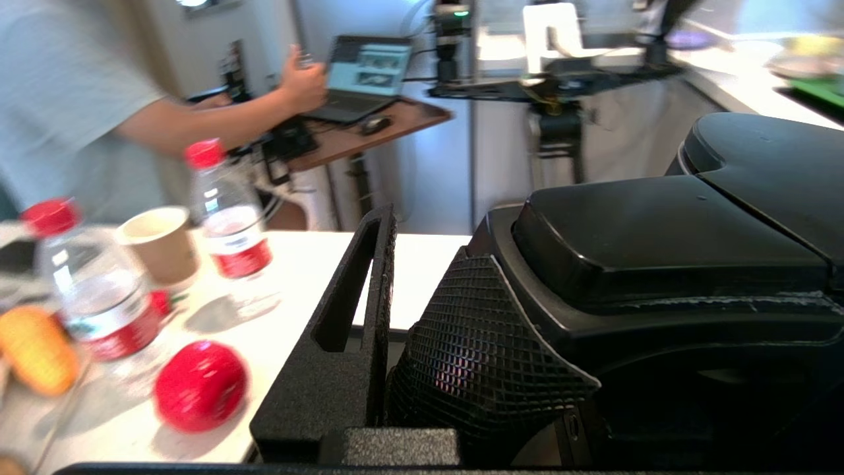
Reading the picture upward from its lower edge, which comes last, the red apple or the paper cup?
The paper cup
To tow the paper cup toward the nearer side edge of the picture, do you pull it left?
Yes
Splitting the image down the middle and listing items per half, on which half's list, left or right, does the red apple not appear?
Right
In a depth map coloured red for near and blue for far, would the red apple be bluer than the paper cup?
No
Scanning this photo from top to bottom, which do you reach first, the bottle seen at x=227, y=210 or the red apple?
The bottle
